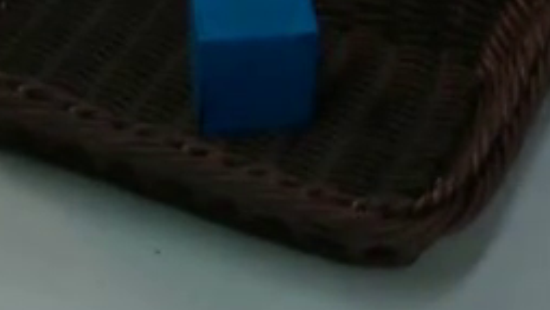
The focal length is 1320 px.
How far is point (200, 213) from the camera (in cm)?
54.5
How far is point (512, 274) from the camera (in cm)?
52.7
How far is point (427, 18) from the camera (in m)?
0.596
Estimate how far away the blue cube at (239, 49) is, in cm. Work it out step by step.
True span: about 5.2 cm
Edge pixels: (192, 52), (320, 44)
Span in the image = sqrt((320 - 192)^2 + (52 - 44)^2) = 128 px
Depth = focal length * true span / span in the image = 1320 * 5.2 / 128 = 53.6 cm
